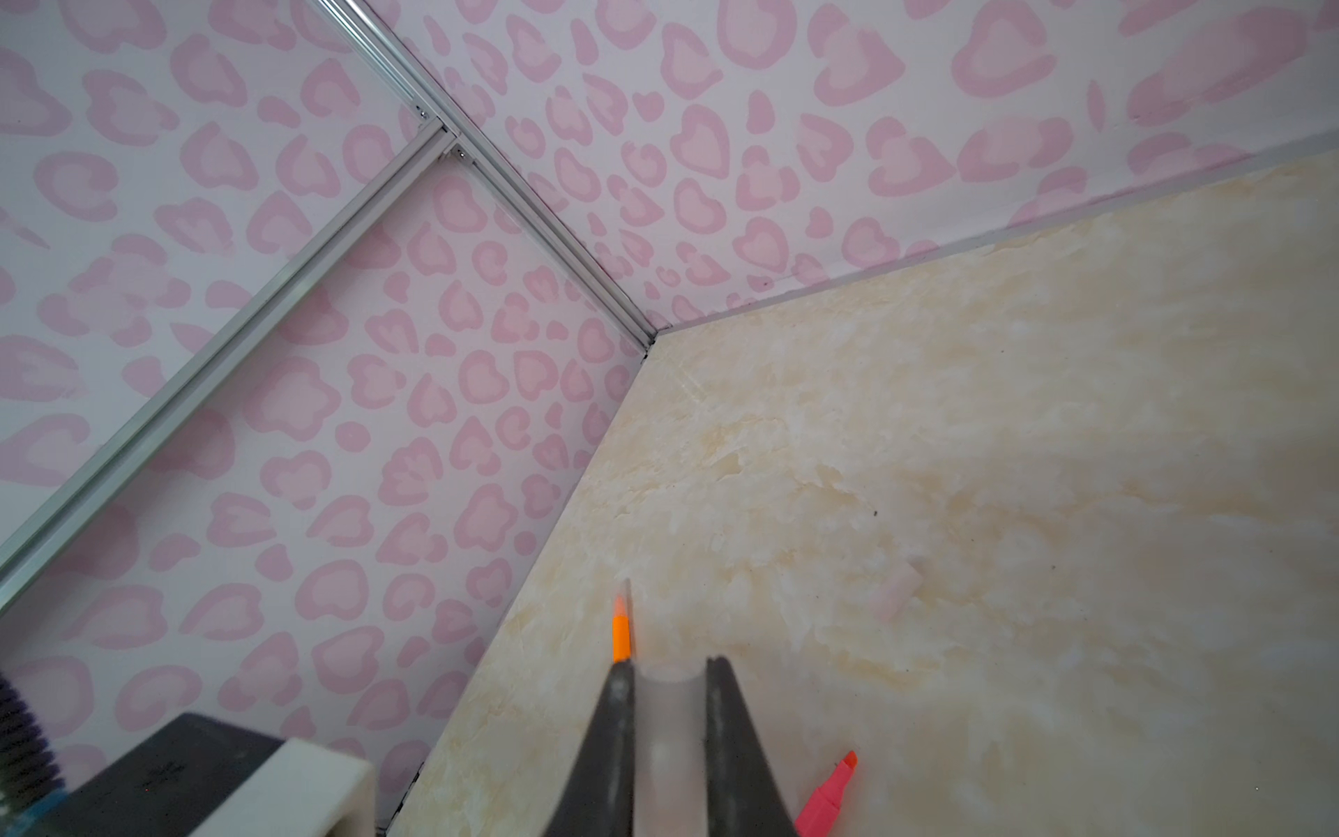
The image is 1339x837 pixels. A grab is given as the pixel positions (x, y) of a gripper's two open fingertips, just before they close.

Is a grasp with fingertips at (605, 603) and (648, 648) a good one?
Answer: No

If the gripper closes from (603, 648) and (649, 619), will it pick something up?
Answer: Yes

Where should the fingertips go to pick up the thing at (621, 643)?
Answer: [[604, 657], [645, 600]]

